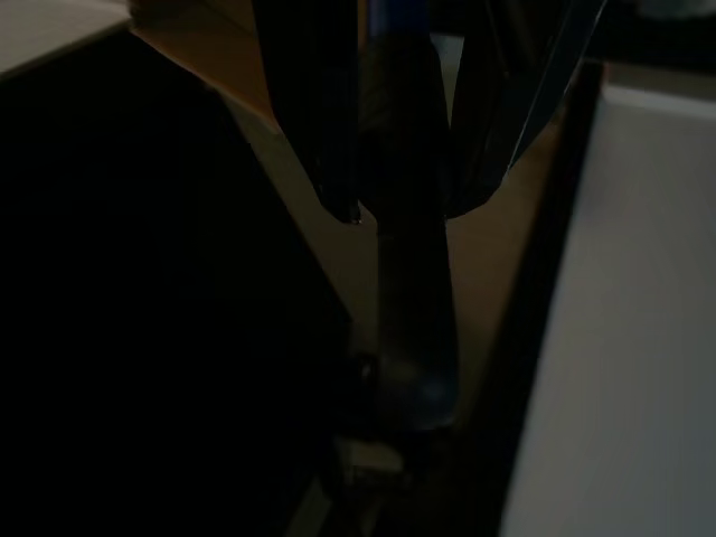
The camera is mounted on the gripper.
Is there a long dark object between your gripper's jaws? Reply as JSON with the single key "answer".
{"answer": "yes"}
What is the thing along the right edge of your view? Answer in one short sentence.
It is a flat, plain, pale grey surface.
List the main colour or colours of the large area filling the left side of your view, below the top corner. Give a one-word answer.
Black
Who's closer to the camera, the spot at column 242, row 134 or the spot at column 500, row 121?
spot at column 500, row 121
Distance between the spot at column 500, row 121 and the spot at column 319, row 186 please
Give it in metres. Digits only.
0.037
